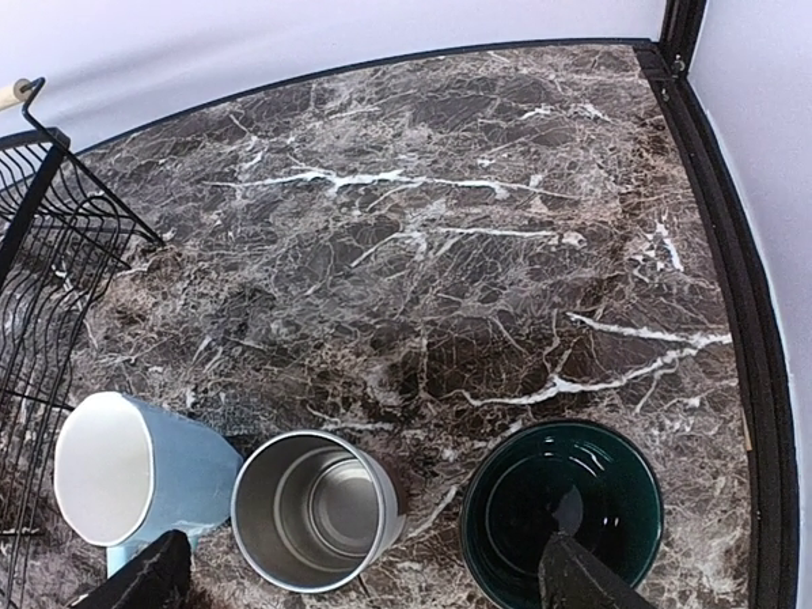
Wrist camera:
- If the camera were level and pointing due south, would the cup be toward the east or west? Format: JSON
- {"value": "east"}
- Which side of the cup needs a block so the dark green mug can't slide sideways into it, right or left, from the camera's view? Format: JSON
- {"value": "right"}
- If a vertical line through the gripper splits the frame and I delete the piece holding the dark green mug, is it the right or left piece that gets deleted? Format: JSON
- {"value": "right"}
